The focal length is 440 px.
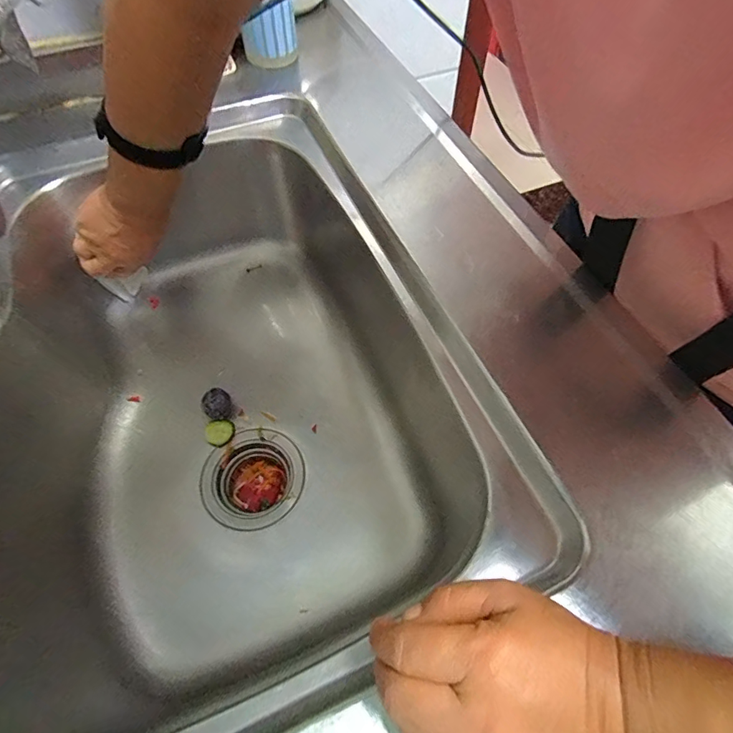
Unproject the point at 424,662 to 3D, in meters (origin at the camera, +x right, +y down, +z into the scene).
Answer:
(0.026, 0.131, 0.195)

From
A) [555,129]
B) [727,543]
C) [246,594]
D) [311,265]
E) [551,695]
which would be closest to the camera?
[551,695]

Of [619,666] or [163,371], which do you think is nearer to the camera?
[619,666]

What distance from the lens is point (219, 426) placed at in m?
0.512

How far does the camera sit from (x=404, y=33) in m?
0.908

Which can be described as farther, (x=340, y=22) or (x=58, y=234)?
(x=340, y=22)

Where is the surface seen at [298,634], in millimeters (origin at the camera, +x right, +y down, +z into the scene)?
(-61, 239, 395)

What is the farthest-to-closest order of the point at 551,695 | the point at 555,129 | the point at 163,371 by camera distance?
1. the point at 163,371
2. the point at 555,129
3. the point at 551,695

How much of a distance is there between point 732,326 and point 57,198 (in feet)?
2.031

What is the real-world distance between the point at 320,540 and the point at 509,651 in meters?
0.290

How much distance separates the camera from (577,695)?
0.187 m

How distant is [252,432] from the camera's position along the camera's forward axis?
0.514 m

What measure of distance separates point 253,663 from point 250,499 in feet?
0.570

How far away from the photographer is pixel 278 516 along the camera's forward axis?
1.530 ft

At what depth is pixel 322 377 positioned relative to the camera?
0.562 meters

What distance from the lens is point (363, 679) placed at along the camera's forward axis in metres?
0.238

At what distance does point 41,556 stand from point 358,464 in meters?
0.309

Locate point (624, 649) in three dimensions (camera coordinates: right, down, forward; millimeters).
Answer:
(116, 127, 198)

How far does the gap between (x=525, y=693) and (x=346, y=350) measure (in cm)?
43.5

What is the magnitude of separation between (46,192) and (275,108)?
0.853 feet

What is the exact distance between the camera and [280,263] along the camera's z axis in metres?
0.624

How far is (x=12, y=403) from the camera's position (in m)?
0.457

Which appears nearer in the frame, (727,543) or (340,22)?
(727,543)
